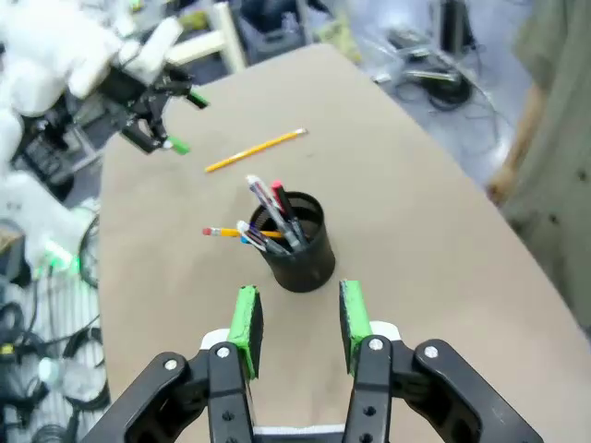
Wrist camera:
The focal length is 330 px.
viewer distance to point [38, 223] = 59.8 cm
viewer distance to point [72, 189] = 211.9 cm
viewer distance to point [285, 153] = 53.8 cm
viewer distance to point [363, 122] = 54.4 cm
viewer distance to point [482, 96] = 175.4 cm
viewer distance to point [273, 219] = 36.7 cm
